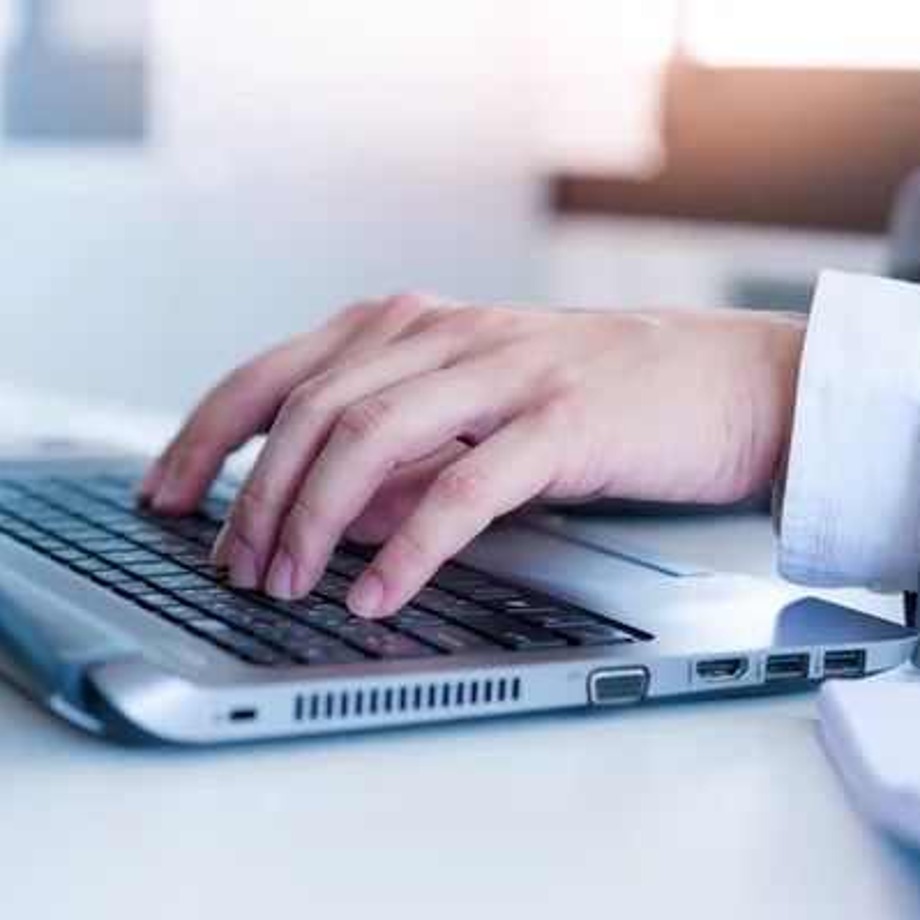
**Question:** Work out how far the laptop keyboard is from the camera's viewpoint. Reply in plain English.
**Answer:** I'd say 75.4 cm.

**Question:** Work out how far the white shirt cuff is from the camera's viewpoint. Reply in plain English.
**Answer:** I'd say 84.3 cm.

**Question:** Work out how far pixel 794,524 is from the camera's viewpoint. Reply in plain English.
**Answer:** I'd say 85.1 cm.

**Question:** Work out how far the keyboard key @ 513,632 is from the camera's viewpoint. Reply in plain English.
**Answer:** I'd say 74.7 cm.

